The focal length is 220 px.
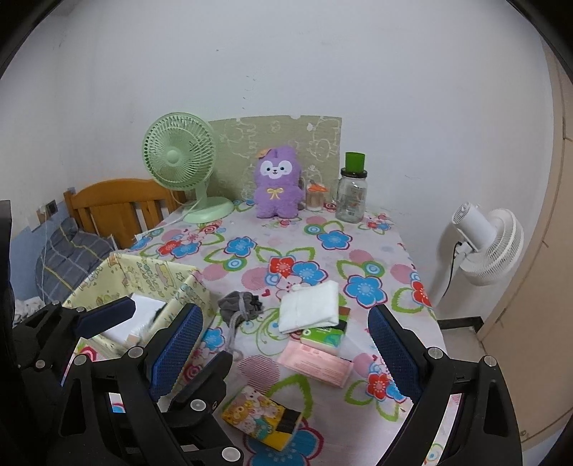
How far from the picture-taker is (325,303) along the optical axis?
281mm

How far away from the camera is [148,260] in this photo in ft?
0.971

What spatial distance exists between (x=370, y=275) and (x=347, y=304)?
9.5 centimetres

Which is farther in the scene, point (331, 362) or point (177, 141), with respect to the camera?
point (177, 141)

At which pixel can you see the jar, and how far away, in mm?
(353, 194), 553 mm

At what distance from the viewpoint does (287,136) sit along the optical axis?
0.632 meters

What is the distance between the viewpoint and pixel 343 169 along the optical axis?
21.77 inches

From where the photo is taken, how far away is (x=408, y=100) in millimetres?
496

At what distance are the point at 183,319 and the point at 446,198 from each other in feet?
2.833

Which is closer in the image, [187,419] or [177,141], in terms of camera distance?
[187,419]

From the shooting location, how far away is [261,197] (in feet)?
2.001

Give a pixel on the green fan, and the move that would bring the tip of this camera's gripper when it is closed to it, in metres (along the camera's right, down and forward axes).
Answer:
(179, 158), offset (-0.262, -0.253, 0.344)

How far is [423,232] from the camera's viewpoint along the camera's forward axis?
2.366 feet

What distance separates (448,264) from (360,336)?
2.546 feet

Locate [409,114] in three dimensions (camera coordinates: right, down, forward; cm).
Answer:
(39.3, -41.1, 52.2)

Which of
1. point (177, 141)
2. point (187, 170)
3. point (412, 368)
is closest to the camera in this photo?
point (412, 368)

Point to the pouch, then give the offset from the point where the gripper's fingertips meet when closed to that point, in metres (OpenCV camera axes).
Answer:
[240,305], offset (-0.065, 0.050, 0.179)

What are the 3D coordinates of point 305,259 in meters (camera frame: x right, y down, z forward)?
(0.043, 0.029, 0.458)

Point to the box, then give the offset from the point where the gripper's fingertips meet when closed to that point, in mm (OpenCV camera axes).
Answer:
[158,272], offset (-197, 6, 170)

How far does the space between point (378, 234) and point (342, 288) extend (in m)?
0.236

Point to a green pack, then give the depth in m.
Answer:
[322,337], 0.269 m

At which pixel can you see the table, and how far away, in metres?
(376, 229), 0.558 metres

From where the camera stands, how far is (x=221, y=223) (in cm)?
60.8
